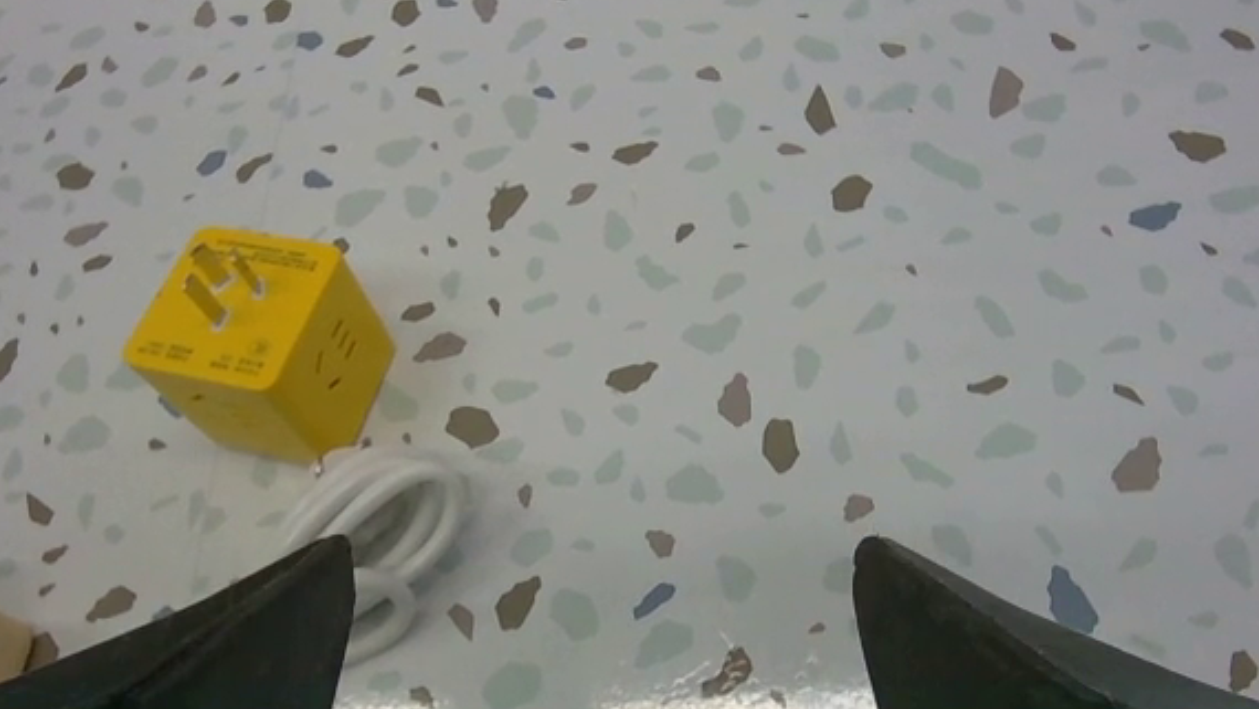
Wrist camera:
[INFO] the yellow cube at pixel (266, 343) physical width: 81 mm.
[INFO] the yellow cube at pixel (266, 343) camera depth: 278 mm.
